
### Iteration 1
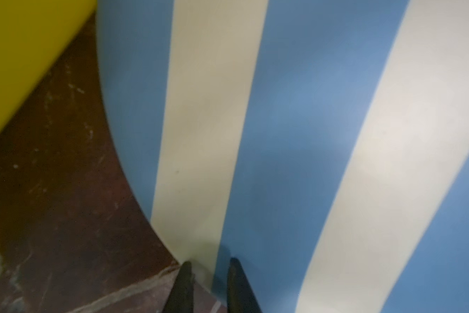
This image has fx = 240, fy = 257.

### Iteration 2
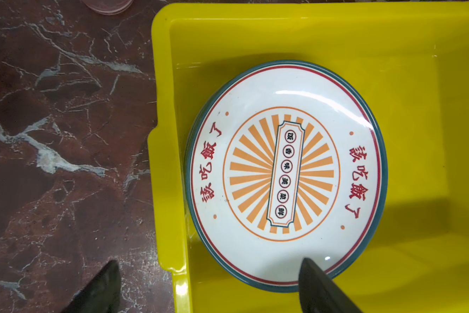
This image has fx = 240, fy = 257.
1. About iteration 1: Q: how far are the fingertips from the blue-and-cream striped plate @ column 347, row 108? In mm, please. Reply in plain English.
75 millimeters, roughly.
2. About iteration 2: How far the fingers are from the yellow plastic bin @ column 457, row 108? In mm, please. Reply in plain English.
368 millimeters.
